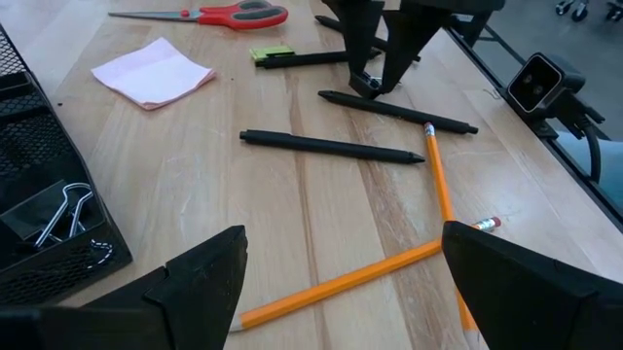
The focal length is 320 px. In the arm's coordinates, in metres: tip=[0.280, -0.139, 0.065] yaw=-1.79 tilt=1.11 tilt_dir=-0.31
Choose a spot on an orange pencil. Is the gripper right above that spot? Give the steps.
Orange pencil: at (267, 312)
Where the gripper would land: (309, 310)
Offset right in the picture: about -0.022 m
Offset up in the picture: about -0.003 m
Picture right, in the arm's axes = (cos(yaw), sin(yaw)) = (cos(-1.79), sin(-1.79)) = (-0.217, -0.976)
Picture up, in the arm's axes = (-sin(yaw), cos(yaw)) = (0.976, -0.217)
Move = offset right * picture right + offset up * picture up = -0.022 * (-0.217, -0.976) + (-0.003) * (0.976, -0.217) = (0.002, 0.022) m
Target = tip + move = (0.280, -0.139) + (0.002, 0.022) = (0.282, -0.117) m
Length of the move = sqrt(0.002^2 + 0.022^2) = 0.022 m
Lined up (within 0.02 m)? 0.022 >= 0.02, so no
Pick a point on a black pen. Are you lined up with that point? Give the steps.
Black pen: at (271, 139)
Where the gripper would land: (309, 310)
Offset right in the picture: about -0.032 m
Offset up in the picture: about 0.122 m
Picture right, in the arm's axes = (cos(yaw), sin(yaw)) = (cos(-1.79), sin(-1.79)) = (-0.217, -0.976)
Picture up, in the arm's axes = (-sin(yaw), cos(yaw)) = (0.976, -0.217)
Move = offset right * picture right + offset up * picture up = -0.032 * (-0.217, -0.976) + 0.122 * (0.976, -0.217) = (0.126, 0.005) m
Target = tip + move = (0.280, -0.139) + (0.126, 0.005) = (0.406, -0.134) m
Length of the move = sqrt(0.126^2 + 0.005^2) = 0.126 m
Lined up (within 0.02 m)? 0.126 >= 0.02, so no
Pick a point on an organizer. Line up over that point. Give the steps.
Organizer: at (49, 271)
Where the gripper would land: (309, 310)
Offset right in the picture: about -0.120 m
Offset up in the picture: about 0.003 m
Picture right, in the arm's axes = (cos(yaw), sin(yaw)) = (cos(-1.79), sin(-1.79)) = (-0.217, -0.976)
Picture up, in the arm's axes = (-sin(yaw), cos(yaw)) = (0.976, -0.217)
Move = offset right * picture right + offset up * picture up = -0.120 * (-0.217, -0.976) + 0.003 * (0.976, -0.217) = (0.029, 0.116) m
Target = tip + move = (0.280, -0.139) + (0.029, 0.116) = (0.309, -0.023) m
Length of the move = sqrt(0.029^2 + 0.116^2) = 0.120 m
Lined up to begin with (within 0.02 m)? 0.120 >= 0.02, so no
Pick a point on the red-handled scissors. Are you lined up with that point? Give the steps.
Red-handled scissors: at (251, 14)
Where the gripper would land: (309, 310)
Offset right in the picture: about -0.075 m
Offset up in the picture: about 0.326 m
Picture right, in the arm's axes = (cos(yaw), sin(yaw)) = (cos(-1.79), sin(-1.79)) = (-0.217, -0.976)
Picture up, in the arm's axes = (-sin(yaw), cos(yaw)) = (0.976, -0.217)
Move = offset right * picture right + offset up * picture up = -0.075 * (-0.217, -0.976) + 0.326 * (0.976, -0.217) = (0.334, 0.002) m
Target = tip + move = (0.280, -0.139) + (0.334, 0.002) = (0.614, -0.137) m
Length of the move = sqrt(0.334^2 + 0.002^2) = 0.334 m
Lined up (within 0.02 m)? 0.334 >= 0.02, so no
